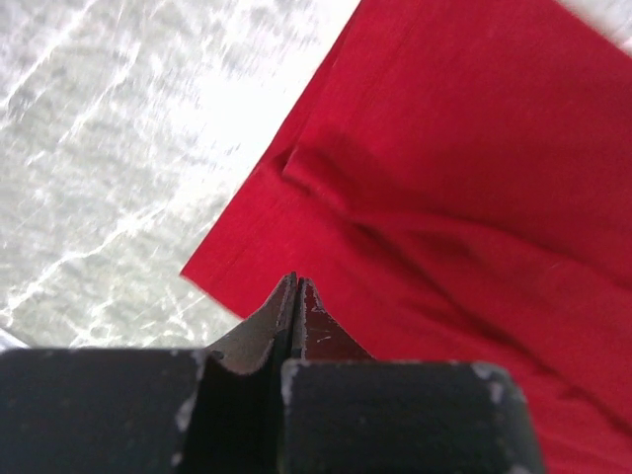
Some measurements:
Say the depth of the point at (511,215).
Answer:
around 19.9 centimetres
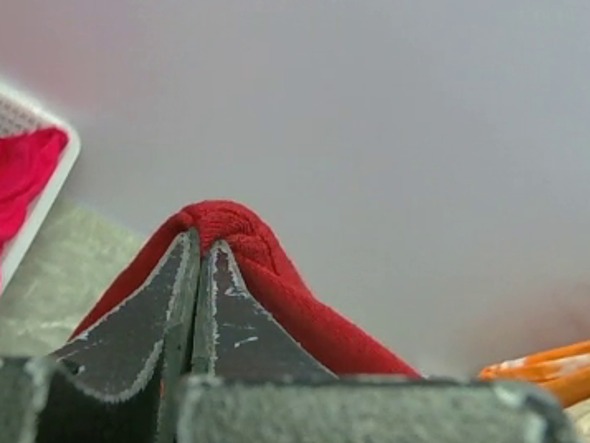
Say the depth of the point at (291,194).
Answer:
around 76.0 centimetres
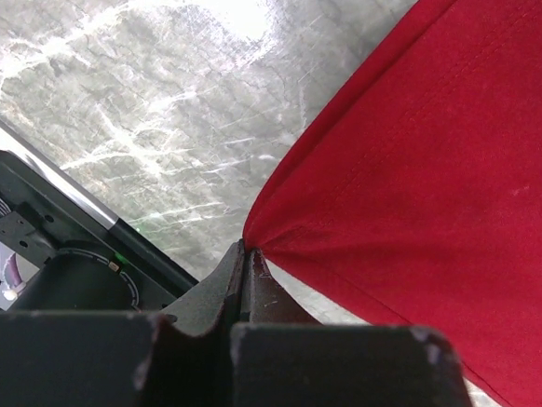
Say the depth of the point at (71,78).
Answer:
around 18.4 centimetres
